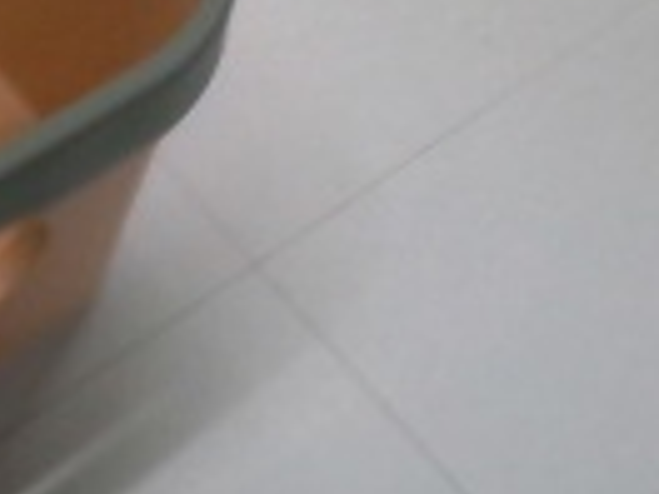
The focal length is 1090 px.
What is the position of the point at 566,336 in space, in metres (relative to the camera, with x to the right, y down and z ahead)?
(0.052, 0.020, 0.257)

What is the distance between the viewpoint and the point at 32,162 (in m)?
0.137

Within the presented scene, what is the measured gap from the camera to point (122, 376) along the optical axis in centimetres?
22.0

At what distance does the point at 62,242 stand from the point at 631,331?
0.145m

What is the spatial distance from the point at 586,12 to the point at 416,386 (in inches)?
5.23

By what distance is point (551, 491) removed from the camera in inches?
9.27

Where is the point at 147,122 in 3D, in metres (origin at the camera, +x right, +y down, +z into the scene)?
(-0.026, -0.018, 0.153)

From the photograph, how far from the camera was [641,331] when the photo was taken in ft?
0.868

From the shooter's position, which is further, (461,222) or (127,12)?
(461,222)

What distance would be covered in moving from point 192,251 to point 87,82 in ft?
0.147

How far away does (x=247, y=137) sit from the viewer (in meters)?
0.261

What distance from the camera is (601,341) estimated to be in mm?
259

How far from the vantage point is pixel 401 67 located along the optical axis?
287mm

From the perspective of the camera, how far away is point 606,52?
1.017ft

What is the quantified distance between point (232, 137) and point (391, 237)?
0.146 feet

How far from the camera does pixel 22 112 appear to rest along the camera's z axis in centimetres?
24.3

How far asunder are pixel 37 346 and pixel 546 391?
111 mm

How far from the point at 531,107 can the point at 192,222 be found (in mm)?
99

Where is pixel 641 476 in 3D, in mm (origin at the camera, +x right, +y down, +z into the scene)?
(64, 49, 244)
